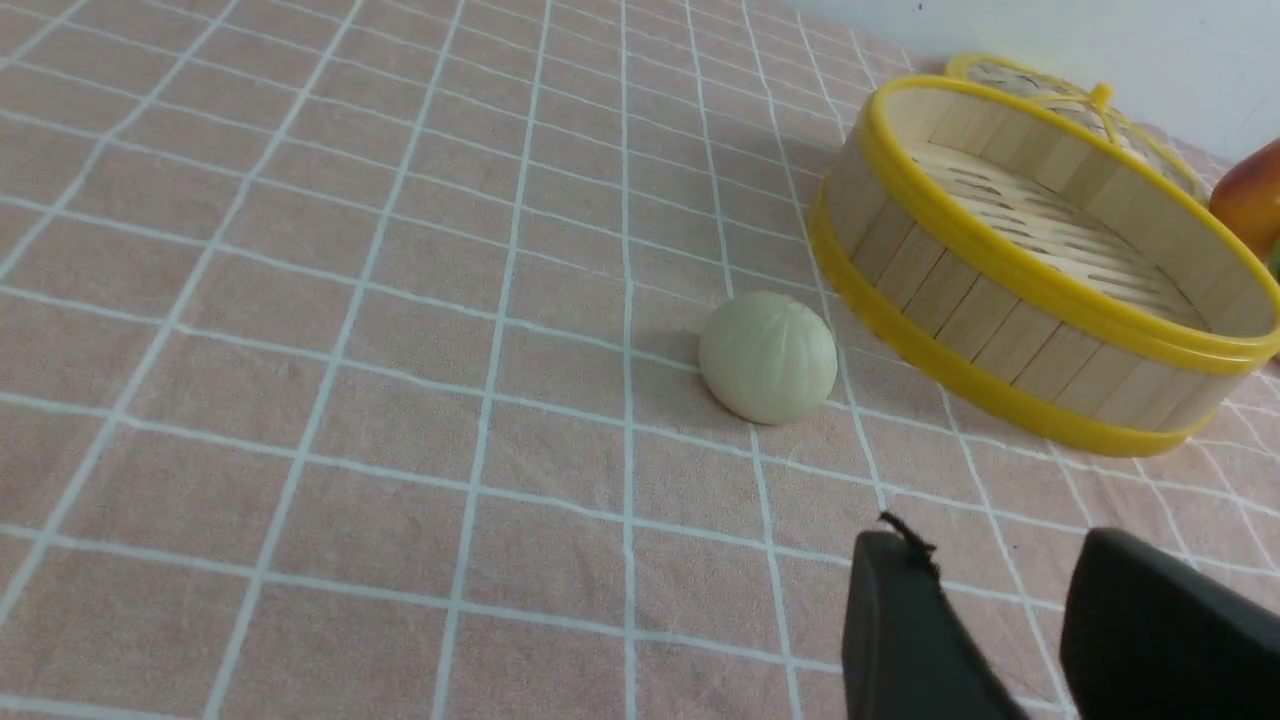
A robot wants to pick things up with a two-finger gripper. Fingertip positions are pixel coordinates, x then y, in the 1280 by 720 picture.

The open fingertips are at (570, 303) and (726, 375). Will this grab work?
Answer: No

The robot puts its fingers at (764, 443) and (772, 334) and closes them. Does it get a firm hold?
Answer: Yes

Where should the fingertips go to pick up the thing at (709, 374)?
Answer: [[675, 355], [835, 406]]

